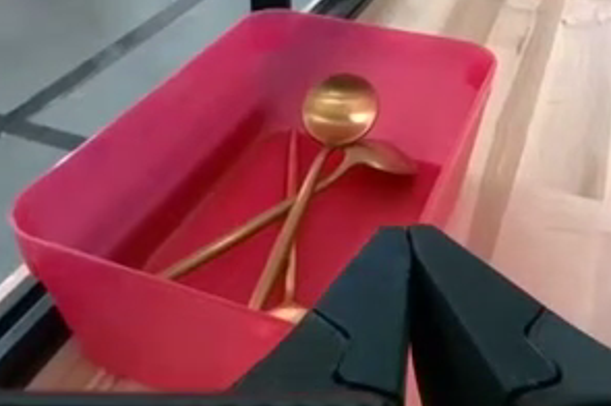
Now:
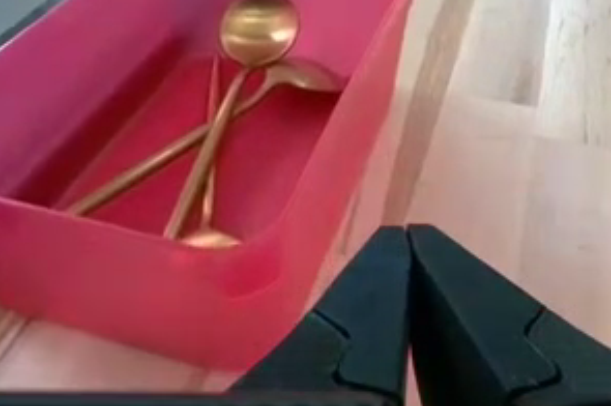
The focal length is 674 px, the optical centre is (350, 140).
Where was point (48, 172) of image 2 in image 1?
[138, 237]
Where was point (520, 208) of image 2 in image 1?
[590, 303]
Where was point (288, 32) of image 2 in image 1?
[368, 114]
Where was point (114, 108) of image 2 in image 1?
[200, 177]
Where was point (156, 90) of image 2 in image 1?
[237, 161]
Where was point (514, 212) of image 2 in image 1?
[584, 307]
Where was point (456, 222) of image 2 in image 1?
hidden
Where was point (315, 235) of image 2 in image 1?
hidden
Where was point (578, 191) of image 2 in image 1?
out of view
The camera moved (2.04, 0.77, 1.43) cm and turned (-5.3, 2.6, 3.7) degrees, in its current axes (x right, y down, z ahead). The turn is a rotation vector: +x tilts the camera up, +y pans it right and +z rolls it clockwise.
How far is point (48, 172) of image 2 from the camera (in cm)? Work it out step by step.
Same point in image 1: (138, 237)
Lens distortion: small
With the camera's turn undone = (138, 237) rotated by (5.3, -2.6, -3.7) degrees = (111, 190)
Parallax in x = 111 - 48 = 63 px
Pixels from centre = 111 - 350 = -239 px
Depth = (focal length × move right - pixels from centre × move ahead) / parallax = (674 × 2.04 - (-239) × 1.43) / 63 = (1374.96 - (-341.77)) / 63 = 1716.73 / 63 = 27.2 cm
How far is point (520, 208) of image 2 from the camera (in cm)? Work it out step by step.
Same point in image 1: (590, 303)
Lens distortion: small
With the camera's turn undone = (590, 303) rotated by (5.3, -2.6, -3.7) degrees = (560, 222)
Parallax in x = 560 - 520 = 40 px
Pixels from centre = 560 - 350 = 210 px
Depth = (focal length × move right - pixels from centre × move ahead) / parallax = (674 × 2.04 - 210 × 1.43) / 40 = (1374.96 - 300.3) / 40 = 1074.66 / 40 = 26.9 cm
